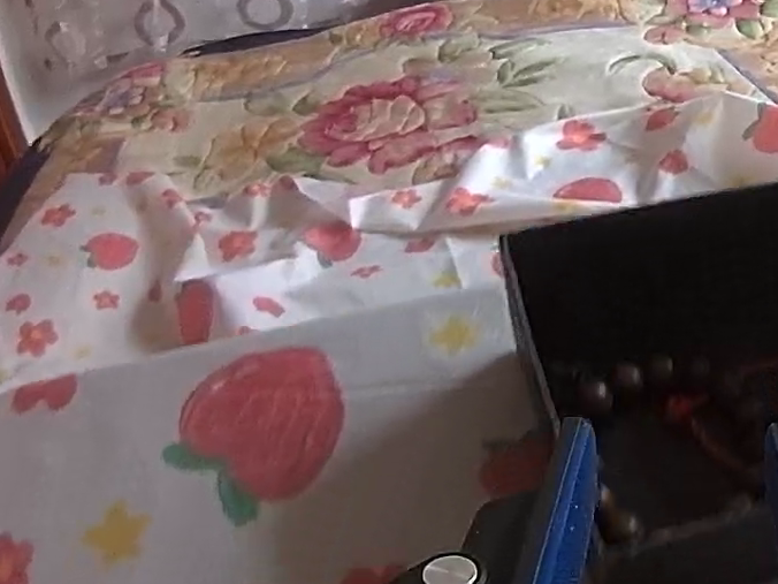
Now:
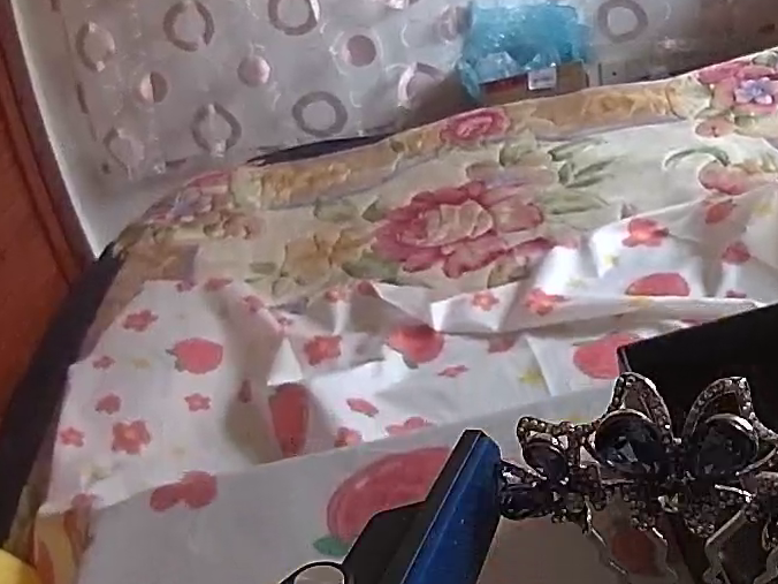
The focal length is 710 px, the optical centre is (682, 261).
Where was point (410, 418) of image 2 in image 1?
[311, 319]
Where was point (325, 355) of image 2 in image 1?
[238, 251]
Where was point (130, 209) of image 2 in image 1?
[66, 103]
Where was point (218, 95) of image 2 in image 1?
out of view
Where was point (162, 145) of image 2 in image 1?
[105, 39]
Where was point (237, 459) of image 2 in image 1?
[141, 360]
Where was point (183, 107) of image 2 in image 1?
[128, 0]
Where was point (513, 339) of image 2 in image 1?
[432, 239]
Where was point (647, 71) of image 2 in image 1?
out of view
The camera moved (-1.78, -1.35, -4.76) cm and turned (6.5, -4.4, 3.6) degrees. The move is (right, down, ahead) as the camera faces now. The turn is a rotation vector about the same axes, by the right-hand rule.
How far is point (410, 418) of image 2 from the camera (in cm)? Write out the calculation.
Match in image 1: (311, 319)
Lens distortion: too large to triangulate
Depth ≈ 67.8 cm
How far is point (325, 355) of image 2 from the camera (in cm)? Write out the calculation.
Match in image 1: (238, 251)
Lens distortion: too large to triangulate
Depth ≈ 78.4 cm
